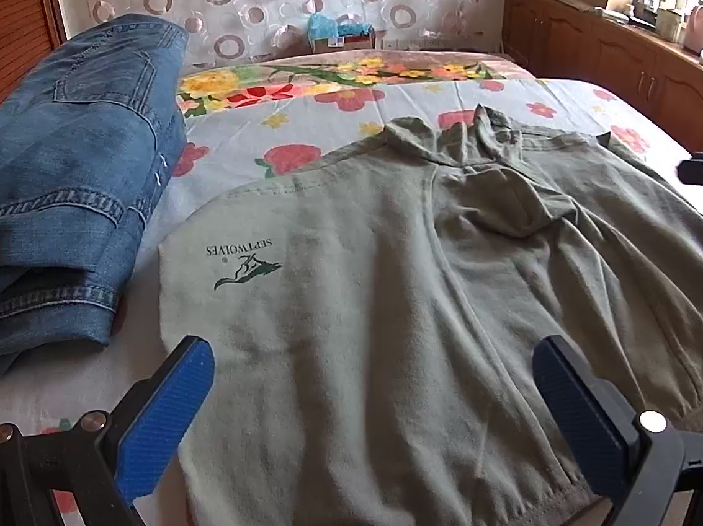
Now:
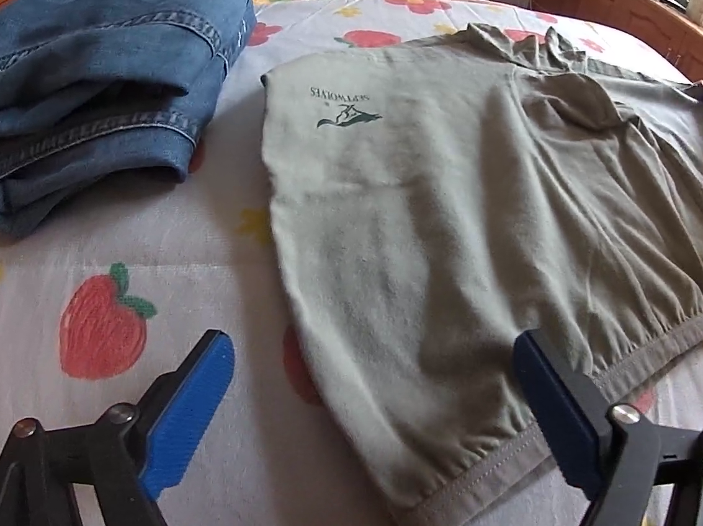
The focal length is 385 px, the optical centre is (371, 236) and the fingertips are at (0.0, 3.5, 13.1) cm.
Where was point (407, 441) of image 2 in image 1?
out of view
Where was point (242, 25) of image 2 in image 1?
[151, 174]
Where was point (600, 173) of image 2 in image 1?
[520, 296]
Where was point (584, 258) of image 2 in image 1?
[481, 411]
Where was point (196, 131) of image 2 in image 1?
[113, 296]
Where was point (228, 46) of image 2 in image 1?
[138, 201]
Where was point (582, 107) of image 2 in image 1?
[504, 213]
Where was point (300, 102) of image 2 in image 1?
[197, 265]
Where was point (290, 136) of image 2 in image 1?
[187, 305]
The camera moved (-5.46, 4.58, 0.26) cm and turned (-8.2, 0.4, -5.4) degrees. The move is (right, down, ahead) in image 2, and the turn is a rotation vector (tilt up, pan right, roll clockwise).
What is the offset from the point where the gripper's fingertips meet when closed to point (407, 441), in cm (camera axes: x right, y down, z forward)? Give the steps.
In image 1: out of view, so can't triangulate
Estimated depth ≈ 9.9 cm
Right of the camera ≈ 1.0 cm
Down from the camera ≈ 5.9 cm
From the fingertips = (right, down, depth) - fingertips = (1.0, 5.9, 9.9) - (0.0, 3.5, 13.1) = (1.0, 2.4, -3.2) cm
Is that point where the fingertips would close? maybe
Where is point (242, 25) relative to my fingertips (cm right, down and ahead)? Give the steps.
In image 1: (151, 174)
Lens distortion: large, but it has little effect on this depth
Without the rotation = (151, 174) rotated by (8.2, -0.4, 5.4) degrees = (149, 94)
Disparity in x = 149 - 242 = -93 px
Pixels from centre = 149 - 371 = -222 px
Depth = (focal length * move right - pixels from centre * move ahead) / disparity = (385 * (-5.46) - (-222) * 0.26) / (-93) = (-2102.1 - (-57.72)) / (-93) = -2044.38 / (-93) = 22.0 cm
Right of the camera ≈ -8.7 cm
Down from the camera ≈ -14.2 cm
From the fingertips = (right, down, depth) - fingertips = (-8.7, -14.2, 22.0) - (0.0, 3.5, 13.1) = (-8.7, -17.7, 8.9) cm
Is that point where the fingertips would close? no
